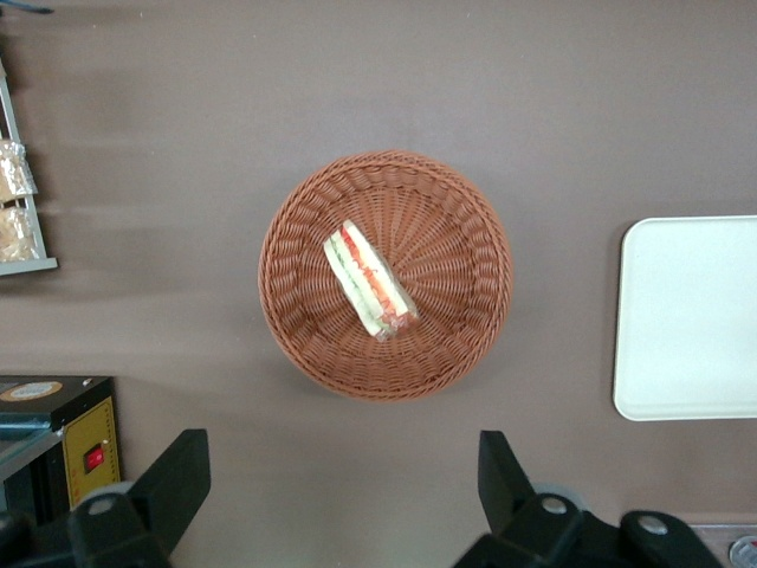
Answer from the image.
Could you work out the 3D offset from the gripper's fingertips to the sandwich? Three numbers please, in millimetres, along the camera axes: x right, y down, z forward.
(-1, -60, 322)
